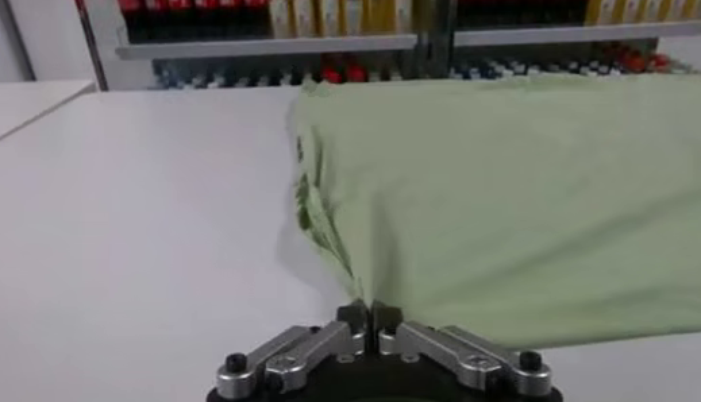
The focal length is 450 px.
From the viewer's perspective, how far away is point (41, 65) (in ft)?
6.15

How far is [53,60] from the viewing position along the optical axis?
1.87 metres

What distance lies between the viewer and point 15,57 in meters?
1.79

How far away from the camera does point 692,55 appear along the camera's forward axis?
1.47 m
